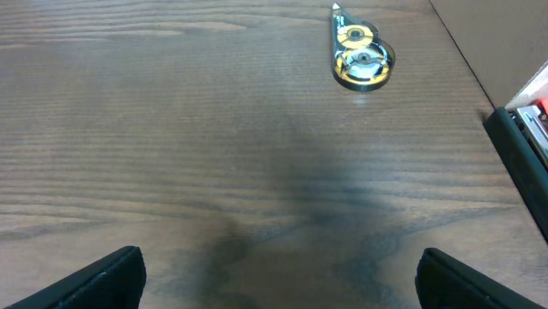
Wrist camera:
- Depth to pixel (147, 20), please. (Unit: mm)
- About 295 millimetres
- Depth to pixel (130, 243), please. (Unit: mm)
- About 185 millimetres
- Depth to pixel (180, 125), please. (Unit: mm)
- About 227 millimetres
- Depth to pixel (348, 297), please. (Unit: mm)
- About 159 millimetres
